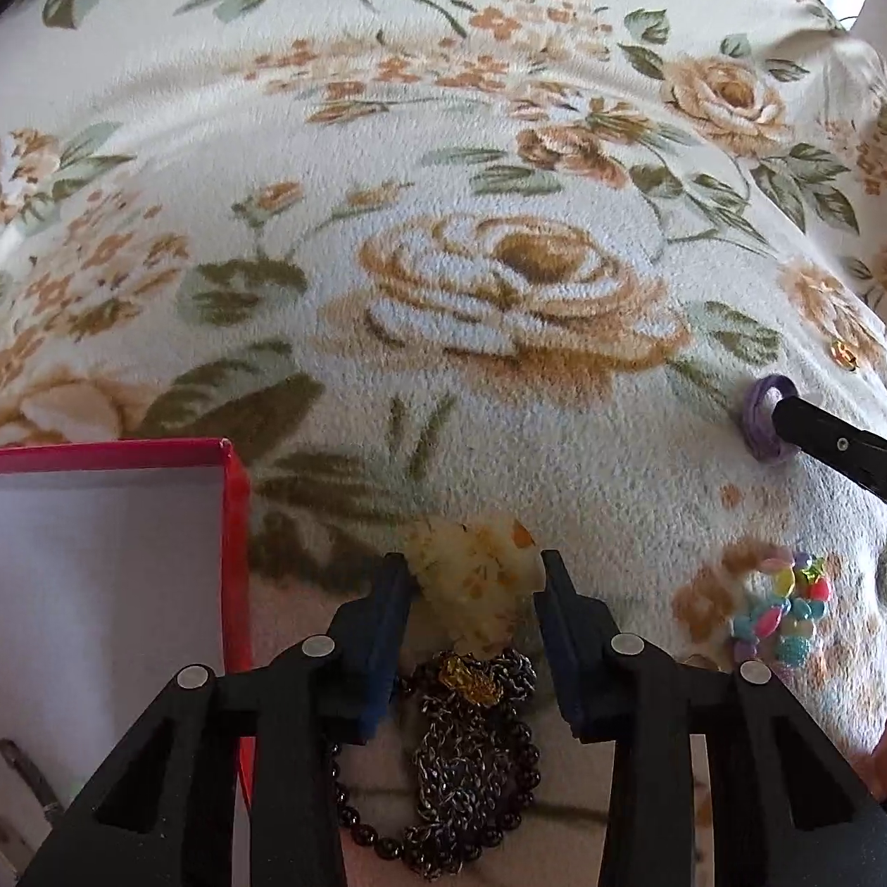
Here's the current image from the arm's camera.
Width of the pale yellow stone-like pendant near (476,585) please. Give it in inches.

1.3 in

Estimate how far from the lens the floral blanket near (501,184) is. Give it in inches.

8.5 in

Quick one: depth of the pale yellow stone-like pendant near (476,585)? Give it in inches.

4.3 in

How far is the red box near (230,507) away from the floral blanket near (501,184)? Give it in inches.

8.6 in

